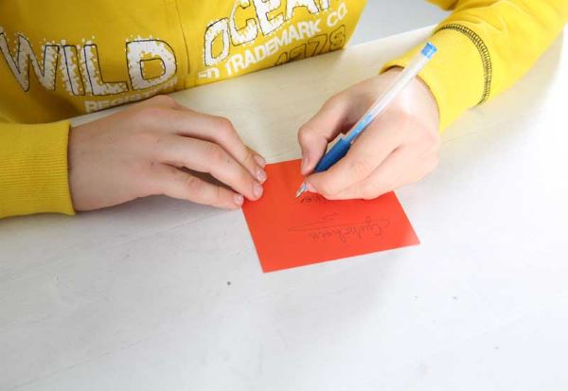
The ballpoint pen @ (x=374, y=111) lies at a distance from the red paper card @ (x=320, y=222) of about nine centimetres.
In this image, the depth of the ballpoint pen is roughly fifty-four centimetres.
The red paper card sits fifty-six centimetres from the camera.
